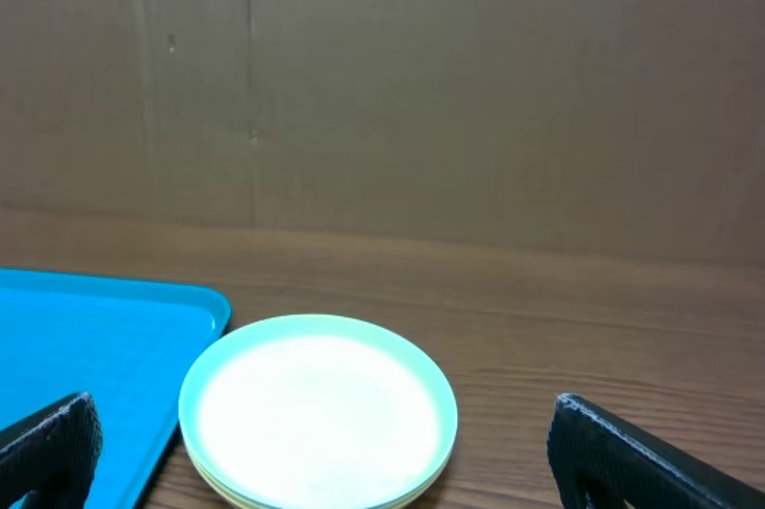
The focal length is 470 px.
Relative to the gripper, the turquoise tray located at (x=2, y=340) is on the left.
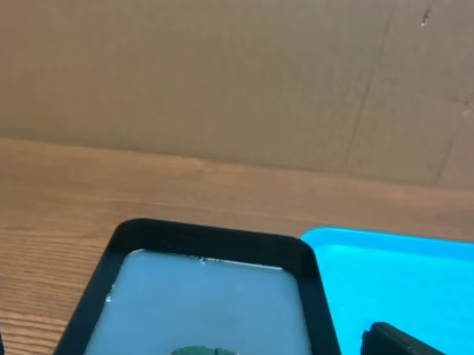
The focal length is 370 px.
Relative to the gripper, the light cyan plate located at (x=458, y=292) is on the right.
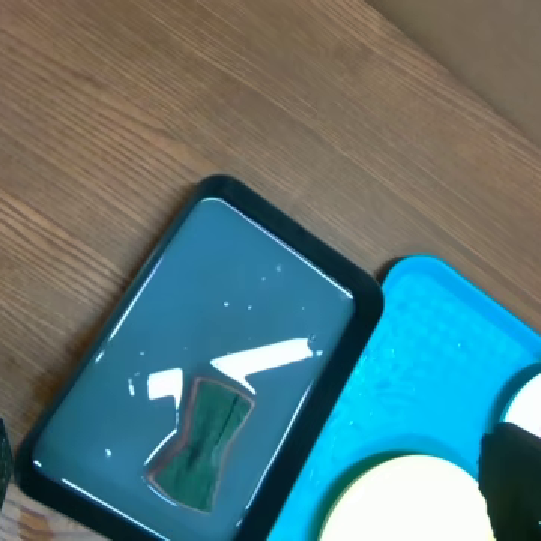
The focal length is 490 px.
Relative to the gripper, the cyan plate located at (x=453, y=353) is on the right.
